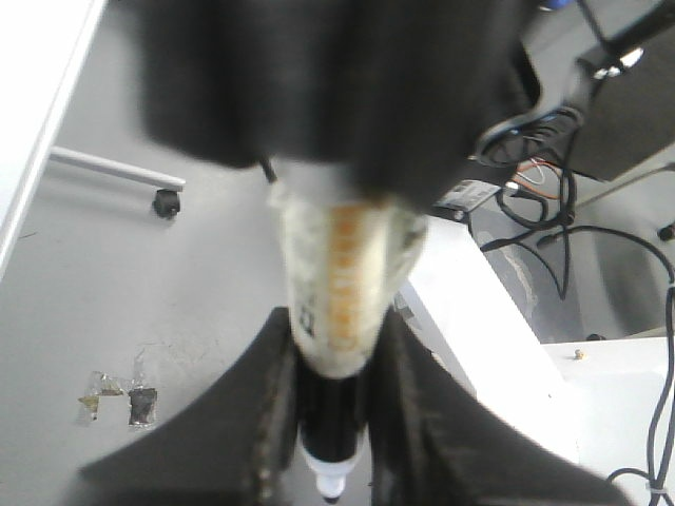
is the spot at pixel (x=387, y=271) behind the spot at pixel (x=188, y=318) depth-wise nope
please estimate depth for the bare grey floor at (x=127, y=285)
(Unit: meters) Leave out the unit. 1.10
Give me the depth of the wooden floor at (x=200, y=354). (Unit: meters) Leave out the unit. not found
Say whether the spot at pixel (x=540, y=432) is located less than 0.25 meters from the camera that shot this. nope
